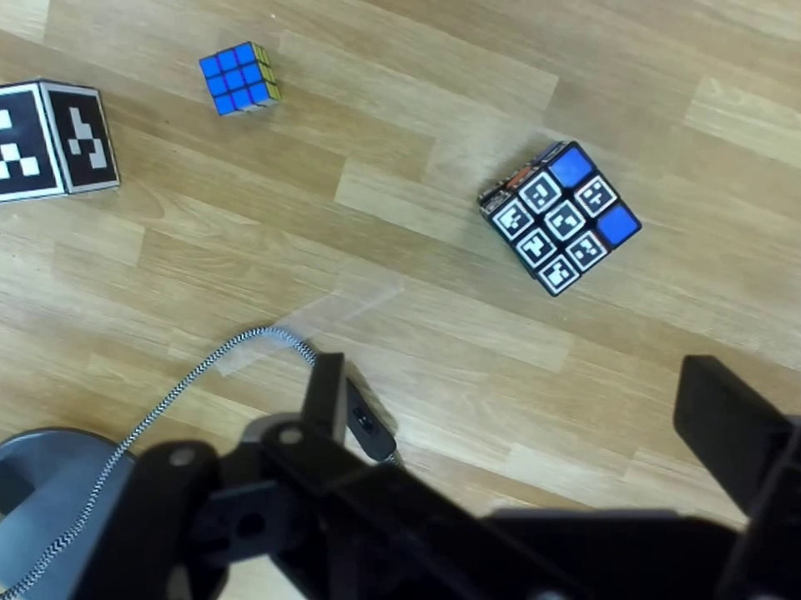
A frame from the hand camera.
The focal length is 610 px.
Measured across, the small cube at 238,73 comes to 1.3 inches.
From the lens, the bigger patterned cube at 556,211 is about 11.7 inches away.
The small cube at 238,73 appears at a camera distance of 12.2 inches.
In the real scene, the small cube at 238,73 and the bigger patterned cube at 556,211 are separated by 6.8 inches, point to point.
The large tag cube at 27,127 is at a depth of 11.5 inches.
